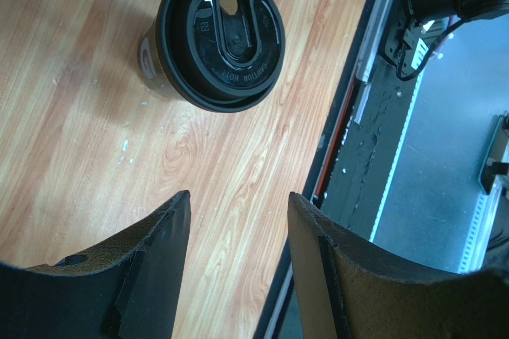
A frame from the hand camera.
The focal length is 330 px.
<question>Does the black lid at (221, 46) lie on the left-hand or right-hand side of the gripper?</question>
<answer>left</answer>
<question>Tell me whether the jaws would still fall short of the black lid at (221, 46) once pushed 2 inches along their axis.</question>
<answer>yep</answer>
